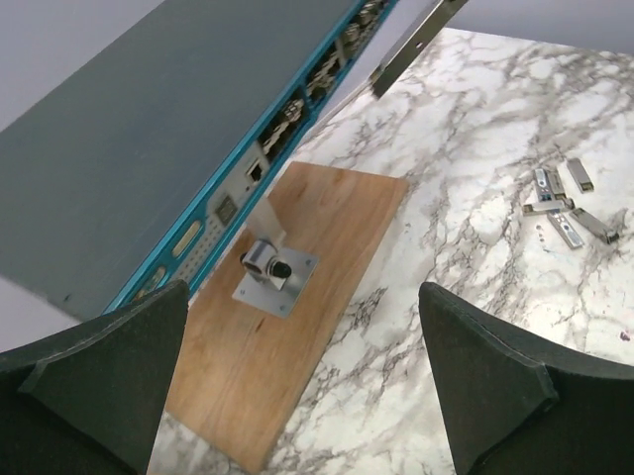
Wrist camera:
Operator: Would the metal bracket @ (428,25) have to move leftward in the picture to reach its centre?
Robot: yes
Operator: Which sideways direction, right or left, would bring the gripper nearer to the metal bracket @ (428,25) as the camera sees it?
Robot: right
